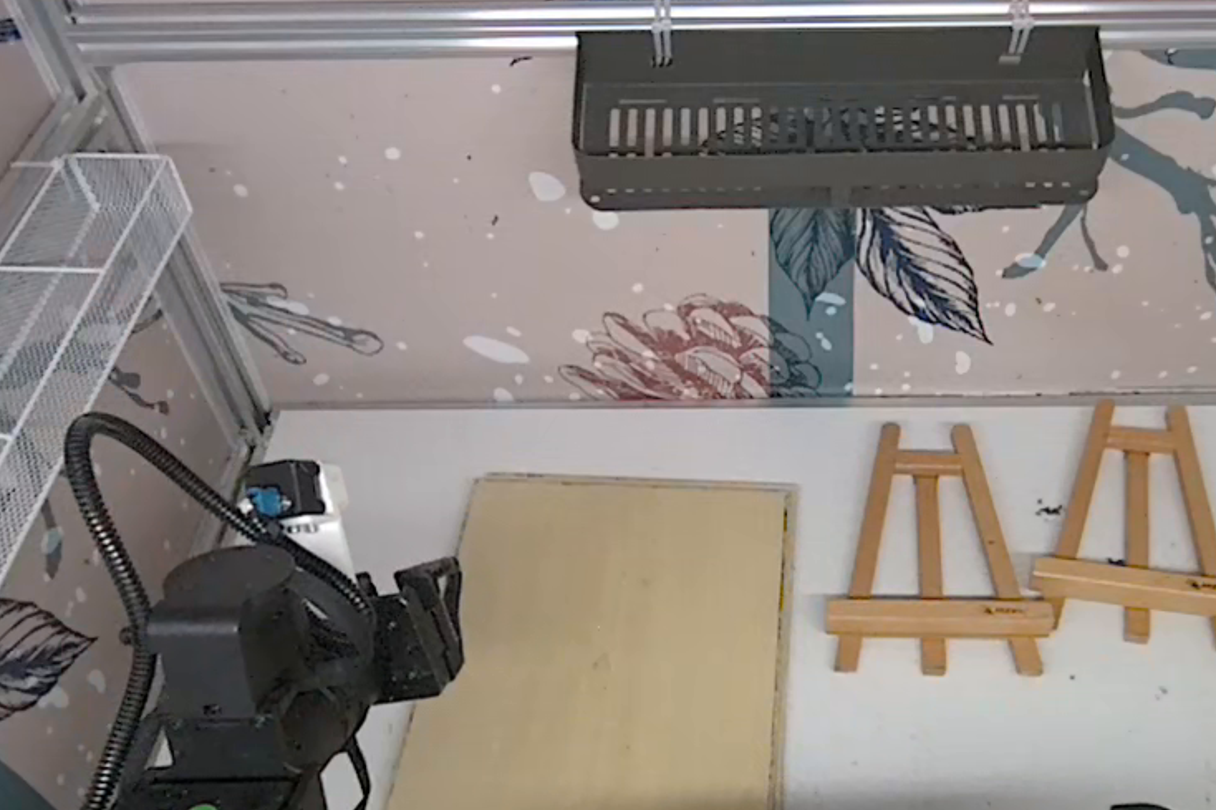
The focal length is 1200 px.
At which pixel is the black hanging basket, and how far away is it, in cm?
(658, 130), 95.3 cm
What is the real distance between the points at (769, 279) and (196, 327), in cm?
55.3
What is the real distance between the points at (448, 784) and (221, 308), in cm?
55.3
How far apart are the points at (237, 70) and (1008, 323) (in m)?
0.738
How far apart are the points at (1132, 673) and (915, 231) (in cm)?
45.4
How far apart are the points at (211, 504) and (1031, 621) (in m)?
0.657
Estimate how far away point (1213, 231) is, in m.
1.130
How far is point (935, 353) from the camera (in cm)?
123.0
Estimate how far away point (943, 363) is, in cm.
123.9
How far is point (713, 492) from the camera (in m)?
1.137
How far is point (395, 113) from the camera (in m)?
1.036
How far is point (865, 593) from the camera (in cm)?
108.1
